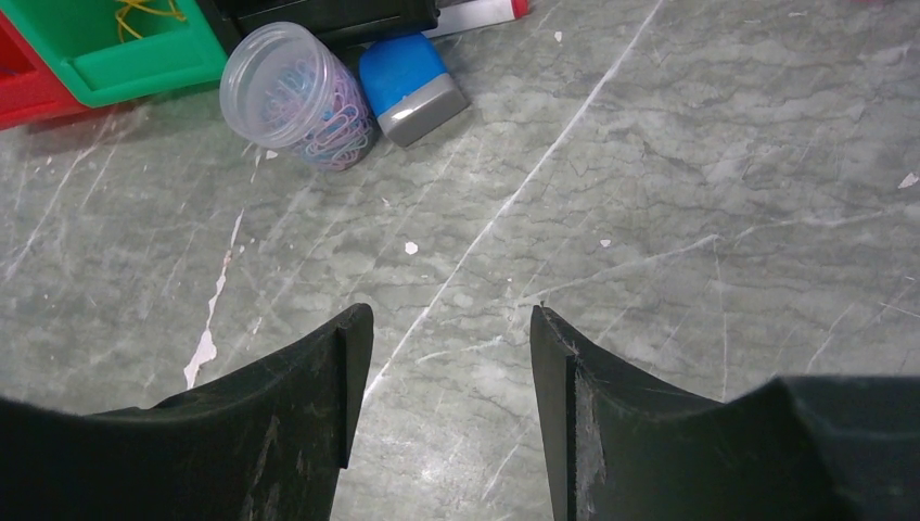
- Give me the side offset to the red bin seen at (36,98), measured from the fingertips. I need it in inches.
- 11.0 inches left
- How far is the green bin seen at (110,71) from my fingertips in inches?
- 10.9 inches
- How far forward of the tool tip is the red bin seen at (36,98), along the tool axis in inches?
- 7.6 inches
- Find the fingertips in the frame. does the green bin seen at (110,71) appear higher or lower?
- higher
